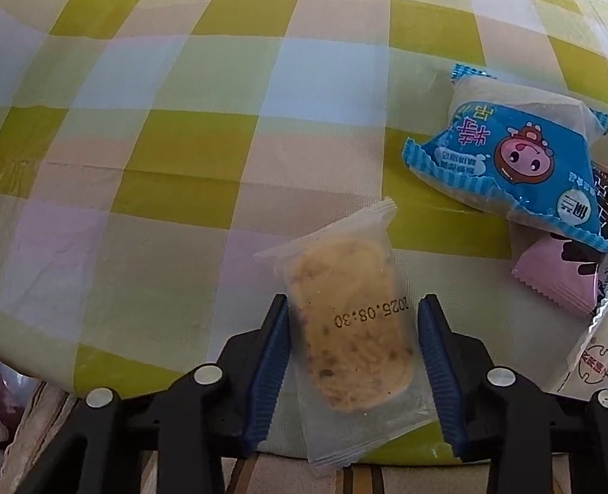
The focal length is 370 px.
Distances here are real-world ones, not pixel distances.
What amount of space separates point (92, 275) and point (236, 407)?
0.098m

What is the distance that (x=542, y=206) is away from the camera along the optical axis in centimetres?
10.3

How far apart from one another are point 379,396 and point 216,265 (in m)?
0.074

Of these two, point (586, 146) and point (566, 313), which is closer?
point (586, 146)

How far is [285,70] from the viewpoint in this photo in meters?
0.169

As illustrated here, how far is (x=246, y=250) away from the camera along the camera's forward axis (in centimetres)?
14.0

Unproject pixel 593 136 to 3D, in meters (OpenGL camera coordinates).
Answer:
(0.130, 0.048, -0.125)

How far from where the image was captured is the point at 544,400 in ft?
0.209

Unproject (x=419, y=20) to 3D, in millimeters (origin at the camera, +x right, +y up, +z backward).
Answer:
(65, 134, -183)

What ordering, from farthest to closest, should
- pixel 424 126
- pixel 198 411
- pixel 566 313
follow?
pixel 424 126 > pixel 566 313 > pixel 198 411

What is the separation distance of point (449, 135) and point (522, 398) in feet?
0.296

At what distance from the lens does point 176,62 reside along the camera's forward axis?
17.4 cm

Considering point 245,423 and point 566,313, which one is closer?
point 245,423

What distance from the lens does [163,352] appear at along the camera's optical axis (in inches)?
5.03

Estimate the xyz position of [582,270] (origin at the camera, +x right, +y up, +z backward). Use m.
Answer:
(0.105, -0.011, -0.114)

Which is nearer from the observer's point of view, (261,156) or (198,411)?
(198,411)

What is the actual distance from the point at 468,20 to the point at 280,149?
0.152 m

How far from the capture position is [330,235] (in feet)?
0.407

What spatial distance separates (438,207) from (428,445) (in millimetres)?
92

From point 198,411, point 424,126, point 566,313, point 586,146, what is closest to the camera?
point 198,411

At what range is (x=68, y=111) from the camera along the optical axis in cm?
16.6

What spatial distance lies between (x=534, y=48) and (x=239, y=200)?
0.203 m

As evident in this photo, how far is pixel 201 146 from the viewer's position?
156mm
